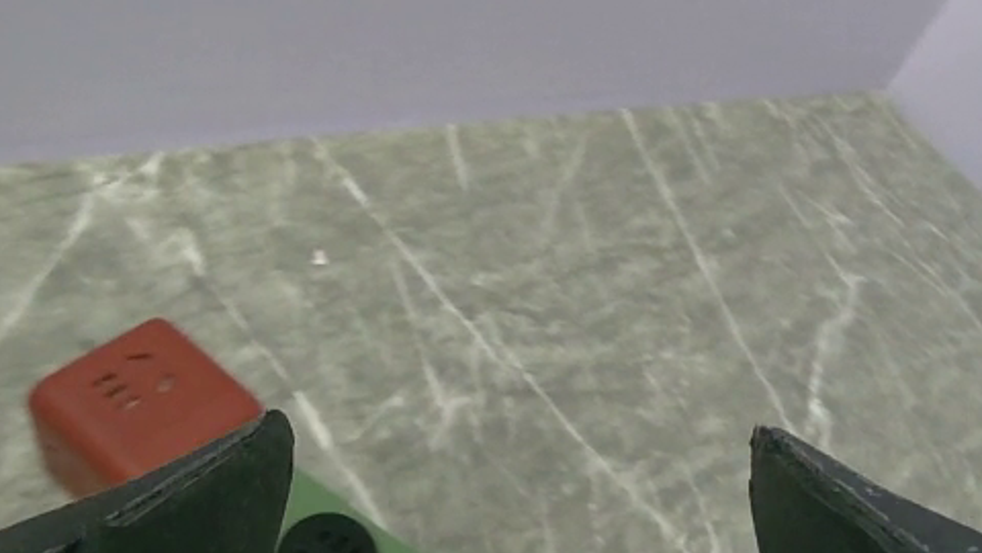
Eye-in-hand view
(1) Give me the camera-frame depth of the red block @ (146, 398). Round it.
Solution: About 27 centimeters
